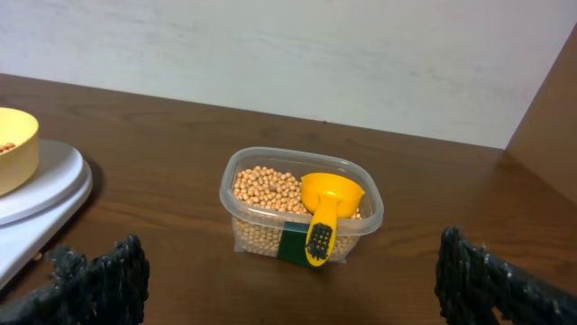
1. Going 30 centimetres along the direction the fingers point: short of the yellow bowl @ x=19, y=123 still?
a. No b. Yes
a
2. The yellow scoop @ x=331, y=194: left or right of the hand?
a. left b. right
b
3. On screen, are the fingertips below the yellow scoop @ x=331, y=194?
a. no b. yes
b
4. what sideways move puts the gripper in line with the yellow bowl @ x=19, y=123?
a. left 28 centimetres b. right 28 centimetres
a
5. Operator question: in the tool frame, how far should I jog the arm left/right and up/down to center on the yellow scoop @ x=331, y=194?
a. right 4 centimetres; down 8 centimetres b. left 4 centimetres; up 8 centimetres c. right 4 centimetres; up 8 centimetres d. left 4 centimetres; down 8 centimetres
a
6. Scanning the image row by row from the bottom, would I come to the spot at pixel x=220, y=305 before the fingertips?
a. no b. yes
b
